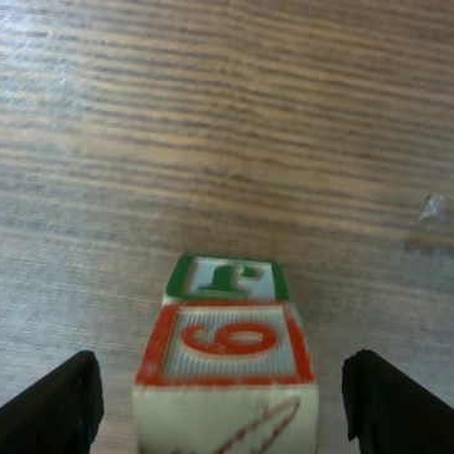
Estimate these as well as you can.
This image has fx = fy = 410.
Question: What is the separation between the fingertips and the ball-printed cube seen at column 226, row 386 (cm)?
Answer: 3.0 centimetres away.

